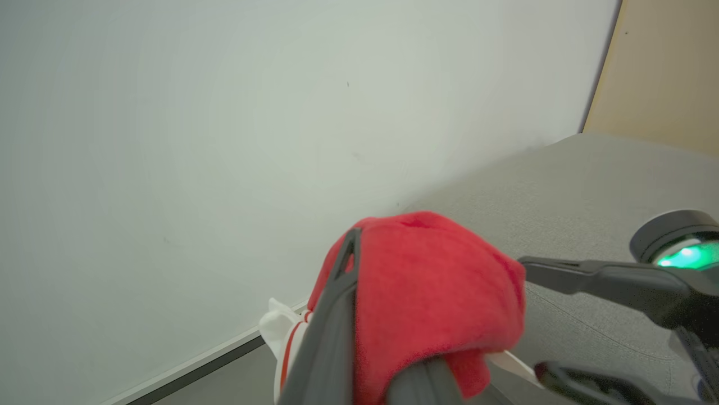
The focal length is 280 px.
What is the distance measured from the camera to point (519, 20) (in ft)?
2.604

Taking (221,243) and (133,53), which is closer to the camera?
(133,53)

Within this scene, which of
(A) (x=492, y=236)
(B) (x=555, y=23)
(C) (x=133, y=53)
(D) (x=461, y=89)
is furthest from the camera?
(B) (x=555, y=23)

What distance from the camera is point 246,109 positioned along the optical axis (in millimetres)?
483

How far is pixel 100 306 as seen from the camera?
462 mm

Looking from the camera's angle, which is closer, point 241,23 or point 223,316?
point 241,23

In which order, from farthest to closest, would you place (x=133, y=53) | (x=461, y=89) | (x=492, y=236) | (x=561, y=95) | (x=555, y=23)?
1. (x=561, y=95)
2. (x=555, y=23)
3. (x=461, y=89)
4. (x=492, y=236)
5. (x=133, y=53)

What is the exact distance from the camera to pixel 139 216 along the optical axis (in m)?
0.448

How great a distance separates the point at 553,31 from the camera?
0.915 metres

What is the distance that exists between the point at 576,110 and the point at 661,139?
0.352m

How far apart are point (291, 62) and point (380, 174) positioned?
13.33 inches

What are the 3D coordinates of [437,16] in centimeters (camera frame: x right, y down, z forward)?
(17.9, -46.5, 63.2)

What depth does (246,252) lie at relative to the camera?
0.590 metres

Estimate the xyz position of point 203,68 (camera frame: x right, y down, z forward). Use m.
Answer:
(-0.251, -0.231, 0.423)

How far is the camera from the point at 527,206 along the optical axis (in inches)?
23.60

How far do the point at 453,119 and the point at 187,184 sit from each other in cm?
70.4

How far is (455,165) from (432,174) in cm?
10.6

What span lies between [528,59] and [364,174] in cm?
71.7

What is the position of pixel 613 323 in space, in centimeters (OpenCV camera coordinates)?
(35.8, 15.5, 37.3)

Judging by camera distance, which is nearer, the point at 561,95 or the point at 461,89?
the point at 461,89

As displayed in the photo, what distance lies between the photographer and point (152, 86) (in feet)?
1.298

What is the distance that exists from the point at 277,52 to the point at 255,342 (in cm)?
66.6

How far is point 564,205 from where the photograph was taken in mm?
596
